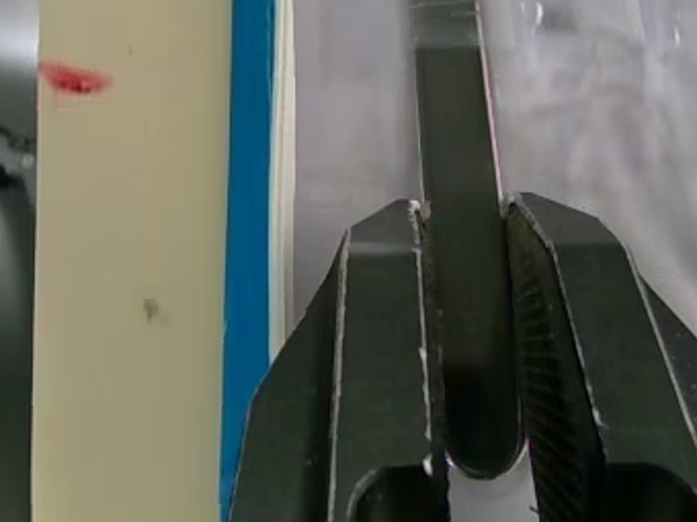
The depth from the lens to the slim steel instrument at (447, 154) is 9.7cm.
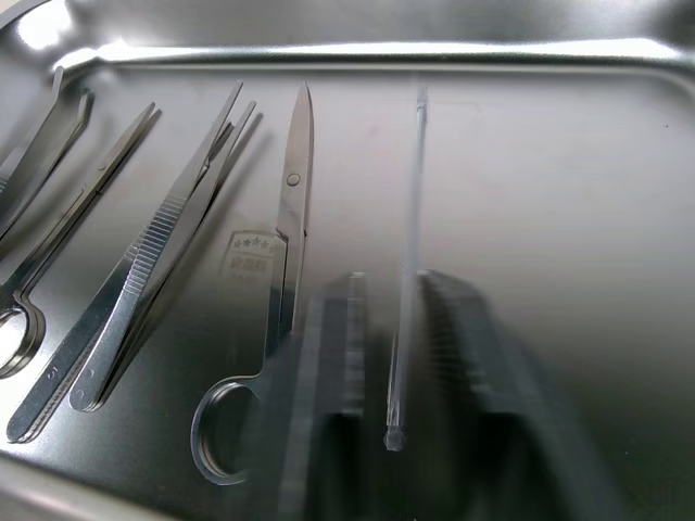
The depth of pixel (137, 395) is 10.8cm.
